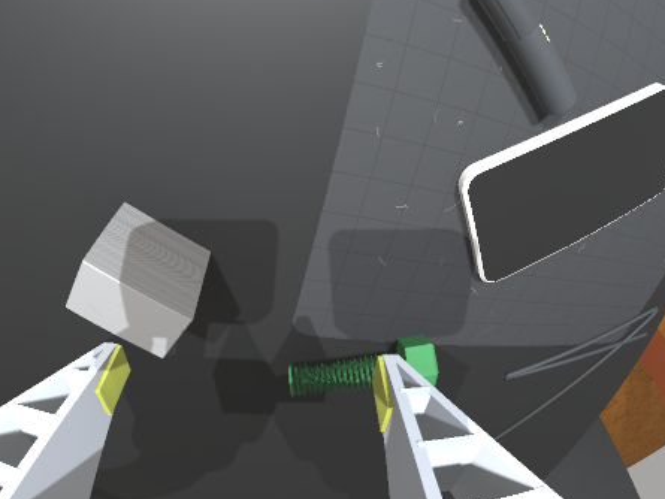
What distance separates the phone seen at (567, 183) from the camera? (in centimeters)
Maybe 16.9 centimeters.

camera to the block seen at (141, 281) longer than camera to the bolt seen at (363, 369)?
No

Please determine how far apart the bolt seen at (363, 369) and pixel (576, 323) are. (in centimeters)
That's roughly 17.1 centimeters.

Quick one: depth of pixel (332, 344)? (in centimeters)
Around 22.3 centimeters.

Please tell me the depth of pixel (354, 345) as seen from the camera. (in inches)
Looks like 8.9 inches.

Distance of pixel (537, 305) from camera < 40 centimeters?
Yes

